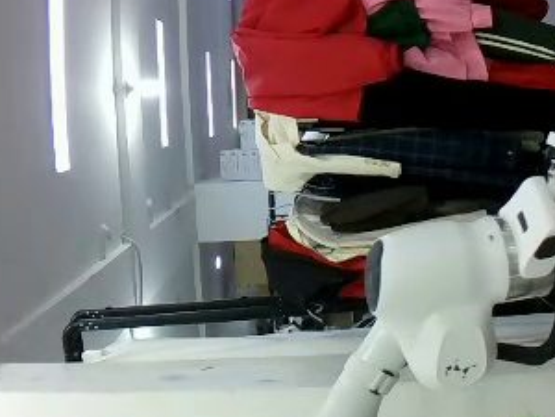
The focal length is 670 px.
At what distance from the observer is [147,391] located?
1844 millimetres

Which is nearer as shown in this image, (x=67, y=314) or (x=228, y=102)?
(x=67, y=314)

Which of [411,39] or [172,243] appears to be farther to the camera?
[172,243]

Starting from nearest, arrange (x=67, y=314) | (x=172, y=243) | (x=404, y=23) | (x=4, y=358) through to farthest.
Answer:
(x=404, y=23), (x=4, y=358), (x=67, y=314), (x=172, y=243)

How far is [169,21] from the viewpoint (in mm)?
4832

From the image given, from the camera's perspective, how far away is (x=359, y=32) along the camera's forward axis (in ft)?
5.568

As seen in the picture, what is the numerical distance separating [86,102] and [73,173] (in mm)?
409

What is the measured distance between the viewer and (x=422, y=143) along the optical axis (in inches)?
71.67

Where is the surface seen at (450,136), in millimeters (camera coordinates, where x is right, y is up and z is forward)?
(479, 204, 1822)

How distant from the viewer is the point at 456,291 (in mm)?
600

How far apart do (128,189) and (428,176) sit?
7.848 feet

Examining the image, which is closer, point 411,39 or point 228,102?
point 411,39

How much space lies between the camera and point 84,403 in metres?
1.858

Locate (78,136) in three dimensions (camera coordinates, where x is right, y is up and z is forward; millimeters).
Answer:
(-984, 362, 3222)

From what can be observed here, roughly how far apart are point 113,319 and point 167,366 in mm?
229

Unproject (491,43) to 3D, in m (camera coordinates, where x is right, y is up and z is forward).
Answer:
(0.569, 0.449, 1.711)

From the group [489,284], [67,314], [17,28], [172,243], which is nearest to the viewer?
[489,284]

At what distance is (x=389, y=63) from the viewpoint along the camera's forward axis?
67.23 inches

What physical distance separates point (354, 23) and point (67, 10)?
1.912 m

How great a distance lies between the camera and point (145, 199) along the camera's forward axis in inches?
164.28

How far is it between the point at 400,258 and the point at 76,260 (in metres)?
2.754

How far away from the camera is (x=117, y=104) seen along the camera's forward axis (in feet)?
12.382

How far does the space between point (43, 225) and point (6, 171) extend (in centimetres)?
37.7
